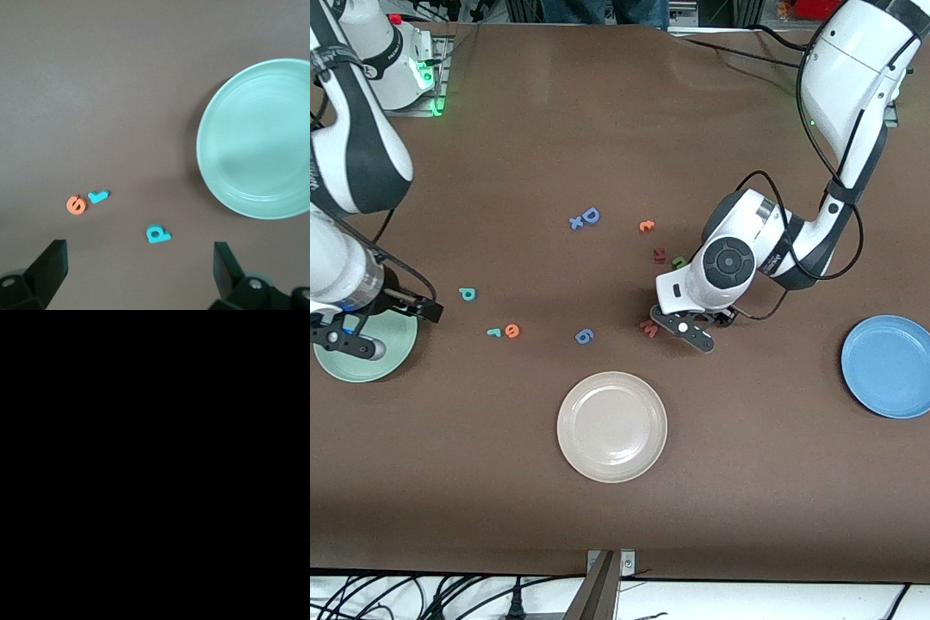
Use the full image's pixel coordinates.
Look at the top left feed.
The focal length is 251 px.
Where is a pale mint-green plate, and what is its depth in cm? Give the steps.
Location: (277, 139)
Edge pixels: (278, 59), (278, 218)
Apparent size = 218 - 59 = 159 px
Real size ≈ 19.8 cm
Depth = focal length · real size / apparent size = 251 · 19.8 / 159 = 31.3 cm
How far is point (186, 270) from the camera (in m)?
0.37
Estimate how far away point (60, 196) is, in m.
0.35
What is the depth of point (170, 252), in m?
0.37
